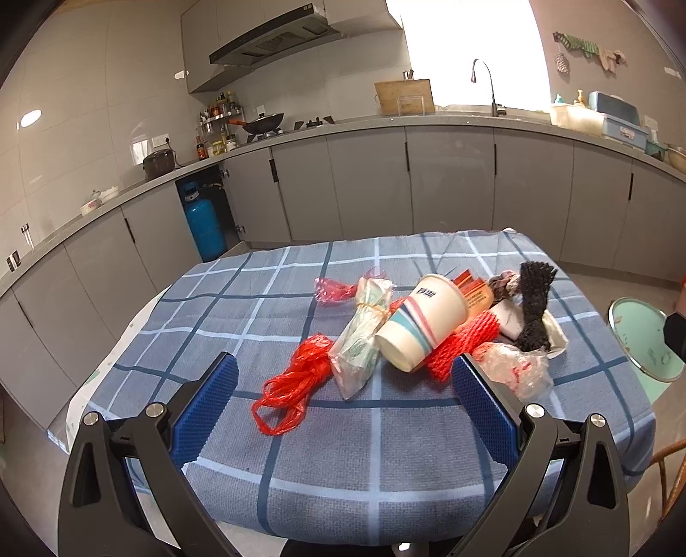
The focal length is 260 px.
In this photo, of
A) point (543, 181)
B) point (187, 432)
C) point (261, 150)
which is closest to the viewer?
point (187, 432)

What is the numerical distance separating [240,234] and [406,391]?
6.277ft

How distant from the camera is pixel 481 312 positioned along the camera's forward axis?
0.313 meters

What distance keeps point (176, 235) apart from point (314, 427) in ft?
5.045

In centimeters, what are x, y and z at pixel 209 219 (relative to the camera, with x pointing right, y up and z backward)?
(-94.4, 44.1, -166.5)

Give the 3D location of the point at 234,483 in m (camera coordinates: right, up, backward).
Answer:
(-0.110, -0.204, -0.191)

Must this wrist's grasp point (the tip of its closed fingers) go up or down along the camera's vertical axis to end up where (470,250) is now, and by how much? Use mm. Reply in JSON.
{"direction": "up", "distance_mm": 99}

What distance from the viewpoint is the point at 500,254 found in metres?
0.471

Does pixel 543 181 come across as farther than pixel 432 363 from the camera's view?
Yes

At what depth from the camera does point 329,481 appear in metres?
0.193

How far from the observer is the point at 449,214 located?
123.0 centimetres

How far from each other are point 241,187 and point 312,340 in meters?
1.667

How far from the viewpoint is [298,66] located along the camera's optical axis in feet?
4.913

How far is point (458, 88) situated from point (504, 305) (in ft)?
5.350

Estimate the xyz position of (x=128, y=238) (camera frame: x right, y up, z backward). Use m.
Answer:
(-1.140, 0.229, -1.048)

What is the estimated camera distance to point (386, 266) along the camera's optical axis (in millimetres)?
489

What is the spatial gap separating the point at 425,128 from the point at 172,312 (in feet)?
3.972

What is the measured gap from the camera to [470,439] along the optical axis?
20.2 cm

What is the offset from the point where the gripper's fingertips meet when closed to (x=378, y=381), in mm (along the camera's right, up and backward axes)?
(41, -80, -159)

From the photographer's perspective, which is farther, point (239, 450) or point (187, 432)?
point (239, 450)

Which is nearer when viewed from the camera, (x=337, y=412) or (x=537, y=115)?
(x=337, y=412)

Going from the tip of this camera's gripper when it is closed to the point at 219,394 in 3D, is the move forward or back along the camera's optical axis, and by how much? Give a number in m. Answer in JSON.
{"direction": "back", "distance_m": 0.042}

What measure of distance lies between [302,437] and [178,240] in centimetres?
153.9

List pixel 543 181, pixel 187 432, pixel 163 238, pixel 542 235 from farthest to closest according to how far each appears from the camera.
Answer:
pixel 163 238
pixel 542 235
pixel 543 181
pixel 187 432

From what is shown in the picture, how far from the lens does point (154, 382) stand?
308 mm

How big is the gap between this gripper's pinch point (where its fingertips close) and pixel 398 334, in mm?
117

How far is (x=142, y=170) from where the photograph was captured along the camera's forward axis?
4.709 ft
